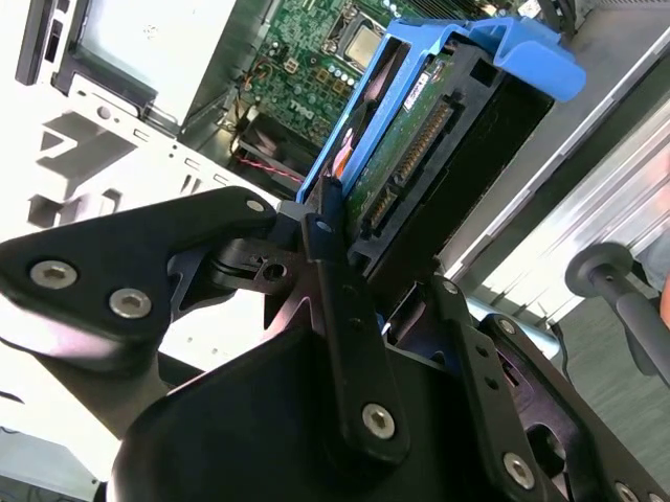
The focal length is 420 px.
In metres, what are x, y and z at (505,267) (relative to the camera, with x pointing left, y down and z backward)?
(-0.221, 0.024, -0.533)

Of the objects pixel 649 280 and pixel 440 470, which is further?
pixel 649 280

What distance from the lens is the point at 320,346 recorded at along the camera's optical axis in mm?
79

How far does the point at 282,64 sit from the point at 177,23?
0.502 ft

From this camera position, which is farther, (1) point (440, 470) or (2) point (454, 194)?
(2) point (454, 194)

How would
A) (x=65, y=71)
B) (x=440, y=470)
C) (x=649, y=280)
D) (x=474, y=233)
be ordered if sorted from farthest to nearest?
1. (x=649, y=280)
2. (x=474, y=233)
3. (x=65, y=71)
4. (x=440, y=470)

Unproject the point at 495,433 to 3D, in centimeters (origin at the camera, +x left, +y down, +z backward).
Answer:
(-2.9, 3.3, -7.4)

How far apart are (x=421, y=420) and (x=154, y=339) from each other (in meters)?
0.050

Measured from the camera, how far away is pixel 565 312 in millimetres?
566

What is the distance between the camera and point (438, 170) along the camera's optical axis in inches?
4.40

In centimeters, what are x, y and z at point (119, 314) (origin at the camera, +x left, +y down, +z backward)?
(3.4, 1.1, -6.6)

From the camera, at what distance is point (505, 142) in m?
0.107

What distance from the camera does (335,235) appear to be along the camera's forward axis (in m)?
0.118

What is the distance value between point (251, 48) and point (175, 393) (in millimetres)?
394

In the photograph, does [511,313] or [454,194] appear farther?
[511,313]

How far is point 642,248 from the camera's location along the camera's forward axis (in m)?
0.516

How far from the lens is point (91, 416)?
6.1cm

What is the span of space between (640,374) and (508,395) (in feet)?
7.371

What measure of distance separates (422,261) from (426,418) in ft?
0.180

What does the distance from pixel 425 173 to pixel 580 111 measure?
9.79 inches

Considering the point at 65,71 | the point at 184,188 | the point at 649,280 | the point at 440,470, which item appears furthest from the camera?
the point at 649,280

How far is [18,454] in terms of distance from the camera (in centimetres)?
190.6

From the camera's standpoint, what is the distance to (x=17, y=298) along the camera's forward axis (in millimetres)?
61
